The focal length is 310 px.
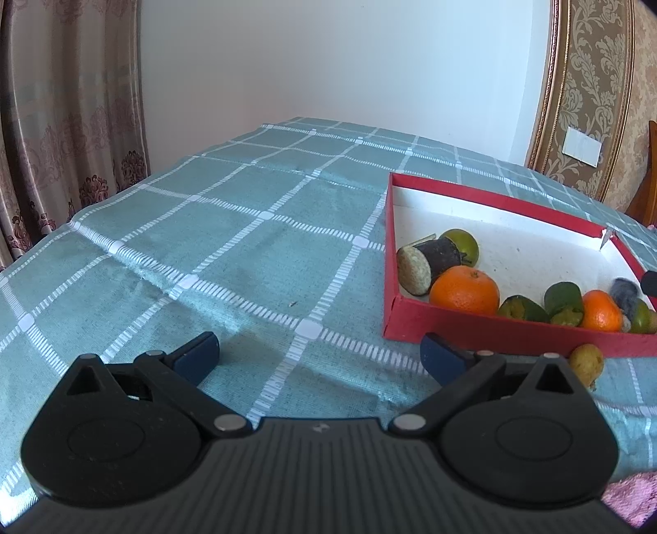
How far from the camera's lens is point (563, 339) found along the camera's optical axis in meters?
0.134

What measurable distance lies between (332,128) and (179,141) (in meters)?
0.560

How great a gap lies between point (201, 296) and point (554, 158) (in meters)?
0.963

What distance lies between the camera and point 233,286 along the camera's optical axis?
0.625 ft

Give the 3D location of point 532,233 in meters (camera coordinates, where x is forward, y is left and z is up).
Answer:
(0.282, -0.238, 0.029)

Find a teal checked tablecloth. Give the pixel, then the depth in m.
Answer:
(246, 230), 0.247 m

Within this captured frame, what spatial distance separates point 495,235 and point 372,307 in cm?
17.3

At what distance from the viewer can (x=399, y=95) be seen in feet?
2.396

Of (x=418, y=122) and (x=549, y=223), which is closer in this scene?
(x=549, y=223)

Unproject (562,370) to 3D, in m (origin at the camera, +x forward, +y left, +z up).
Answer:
(0.073, -0.081, -0.037)

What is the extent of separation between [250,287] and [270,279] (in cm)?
1.6

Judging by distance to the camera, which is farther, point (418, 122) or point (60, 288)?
point (418, 122)

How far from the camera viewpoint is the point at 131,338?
0.145m

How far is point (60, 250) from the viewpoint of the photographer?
0.667 ft

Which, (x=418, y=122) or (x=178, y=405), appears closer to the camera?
(x=178, y=405)

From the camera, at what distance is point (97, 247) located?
212 mm

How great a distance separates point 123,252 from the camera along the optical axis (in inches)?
8.16

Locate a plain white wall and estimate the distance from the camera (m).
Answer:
(328, 60), 0.697 m

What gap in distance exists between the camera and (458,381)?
7.5 cm
